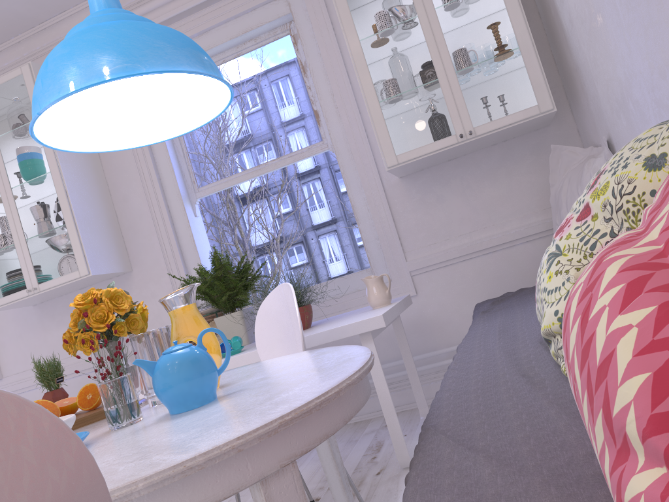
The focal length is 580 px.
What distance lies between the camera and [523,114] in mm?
2654

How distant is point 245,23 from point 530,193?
193 centimetres

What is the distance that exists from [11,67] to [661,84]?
154 inches

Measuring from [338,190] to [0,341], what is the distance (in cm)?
387

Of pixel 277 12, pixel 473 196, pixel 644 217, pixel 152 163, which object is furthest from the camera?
pixel 152 163

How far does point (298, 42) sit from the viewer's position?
3.48 meters

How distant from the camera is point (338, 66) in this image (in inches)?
129

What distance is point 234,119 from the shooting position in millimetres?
3632

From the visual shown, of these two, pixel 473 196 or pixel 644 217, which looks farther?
pixel 473 196

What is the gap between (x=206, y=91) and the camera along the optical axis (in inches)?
72.4

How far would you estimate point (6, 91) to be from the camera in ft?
11.3

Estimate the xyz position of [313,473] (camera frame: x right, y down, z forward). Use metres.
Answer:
(-0.10, 1.00, 2.60)

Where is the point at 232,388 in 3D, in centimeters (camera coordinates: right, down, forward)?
(-24, 32, 135)

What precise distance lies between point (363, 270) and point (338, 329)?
107cm

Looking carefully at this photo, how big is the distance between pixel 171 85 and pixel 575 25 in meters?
1.60

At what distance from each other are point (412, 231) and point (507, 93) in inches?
35.2

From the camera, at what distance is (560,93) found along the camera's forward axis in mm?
2978

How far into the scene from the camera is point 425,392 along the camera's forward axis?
3202 mm

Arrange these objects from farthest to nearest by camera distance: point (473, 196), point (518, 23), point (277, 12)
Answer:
point (277, 12), point (473, 196), point (518, 23)

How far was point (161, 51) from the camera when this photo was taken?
4.77 ft

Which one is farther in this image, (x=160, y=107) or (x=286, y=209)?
(x=286, y=209)

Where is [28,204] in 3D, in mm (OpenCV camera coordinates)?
(-1805, -272, 3416)

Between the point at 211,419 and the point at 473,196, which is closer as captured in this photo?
the point at 211,419
